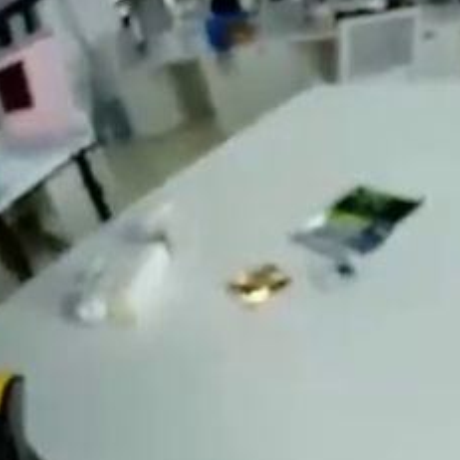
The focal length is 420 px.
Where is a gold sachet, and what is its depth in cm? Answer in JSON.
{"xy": [257, 283], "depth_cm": 48.4}
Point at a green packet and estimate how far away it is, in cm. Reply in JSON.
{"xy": [355, 220], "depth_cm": 54.9}
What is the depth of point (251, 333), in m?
0.412
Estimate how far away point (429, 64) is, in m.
2.214
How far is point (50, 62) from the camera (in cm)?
76.2
